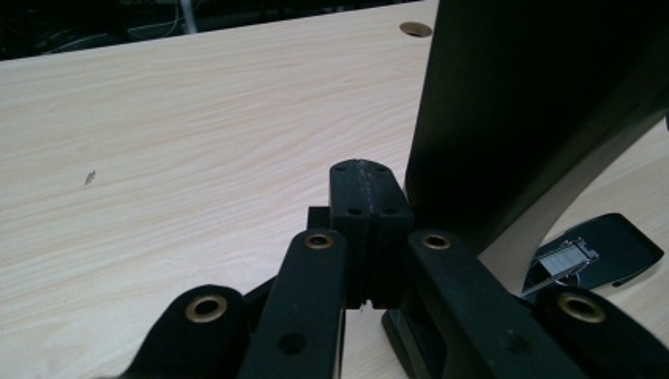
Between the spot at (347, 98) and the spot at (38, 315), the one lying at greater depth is the spot at (347, 98).
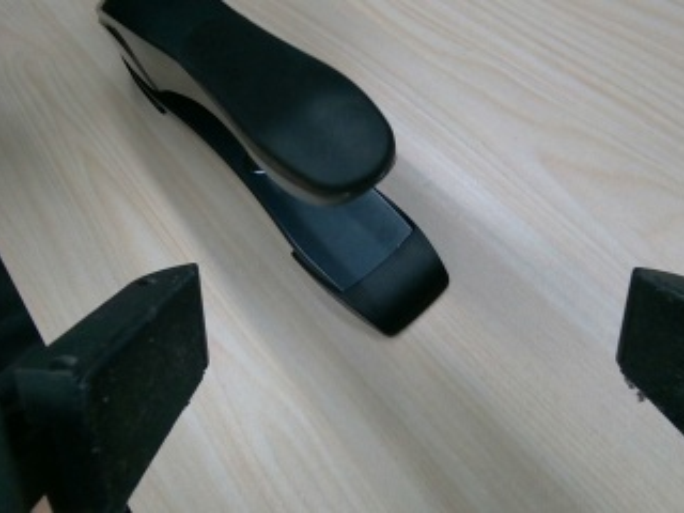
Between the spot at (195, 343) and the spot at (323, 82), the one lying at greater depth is the spot at (323, 82).
